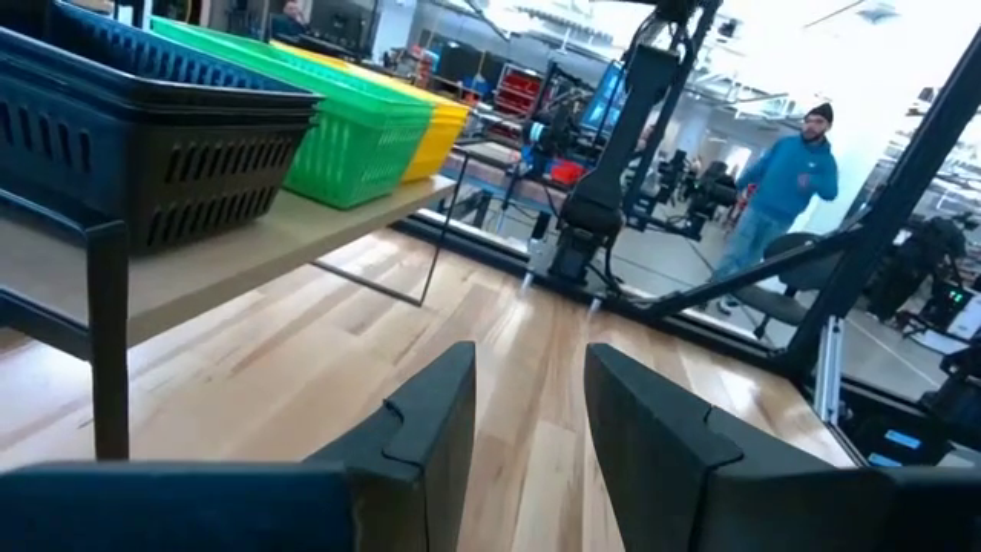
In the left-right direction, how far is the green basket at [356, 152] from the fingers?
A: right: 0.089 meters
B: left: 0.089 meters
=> B
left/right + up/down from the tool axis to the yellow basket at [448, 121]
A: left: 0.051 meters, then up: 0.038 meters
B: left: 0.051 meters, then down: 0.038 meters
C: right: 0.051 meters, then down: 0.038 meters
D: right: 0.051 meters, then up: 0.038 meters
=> A
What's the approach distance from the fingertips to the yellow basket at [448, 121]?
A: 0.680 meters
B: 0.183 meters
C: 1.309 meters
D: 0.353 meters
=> D
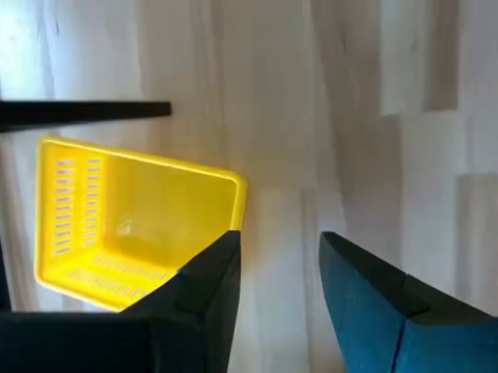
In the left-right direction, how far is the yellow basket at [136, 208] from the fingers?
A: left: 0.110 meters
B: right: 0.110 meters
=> A
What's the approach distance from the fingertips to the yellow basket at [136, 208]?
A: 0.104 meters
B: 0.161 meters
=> B
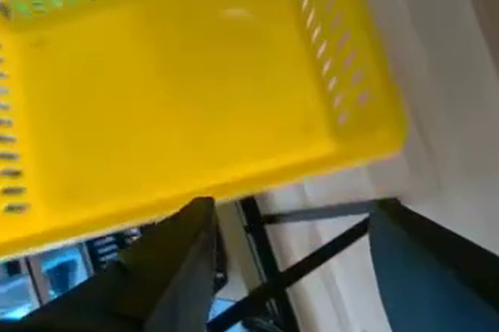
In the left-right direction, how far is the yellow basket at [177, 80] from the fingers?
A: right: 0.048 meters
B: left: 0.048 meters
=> B
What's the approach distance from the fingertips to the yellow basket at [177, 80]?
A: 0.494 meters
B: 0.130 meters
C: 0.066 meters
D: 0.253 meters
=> B
